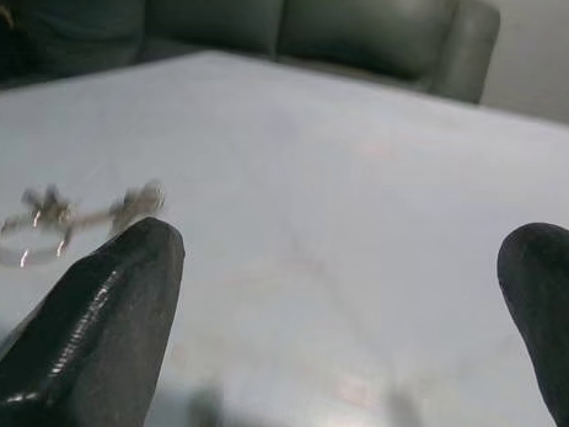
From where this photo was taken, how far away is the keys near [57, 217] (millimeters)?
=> About 310 mm
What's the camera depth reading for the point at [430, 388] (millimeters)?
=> About 227 mm
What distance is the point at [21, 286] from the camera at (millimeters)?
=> About 250 mm
